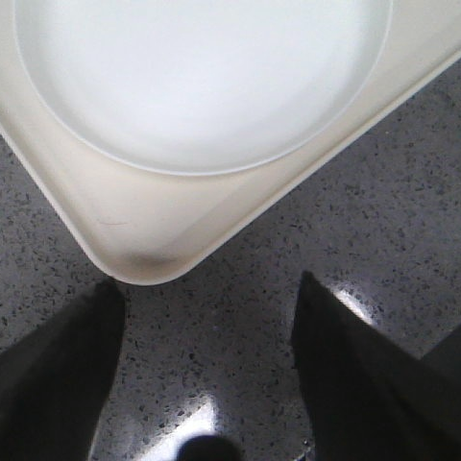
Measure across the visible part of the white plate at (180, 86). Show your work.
Physical span ≈ 16.0 cm
Edges: (35, 87), (361, 87)
Span in the image = 361 - 35 = 326 px
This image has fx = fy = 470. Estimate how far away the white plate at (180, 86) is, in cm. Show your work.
Depth = focal length × physical span / span in the image = 470 × 16.0 / 326 = 23.1 cm
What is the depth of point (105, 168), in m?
0.239
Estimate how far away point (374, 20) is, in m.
0.235
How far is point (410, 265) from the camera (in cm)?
21.7
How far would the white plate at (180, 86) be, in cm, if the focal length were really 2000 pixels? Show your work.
Depth = focal length × physical span / span in the image = 2000 × 16.0 / 326 = 98.2 cm
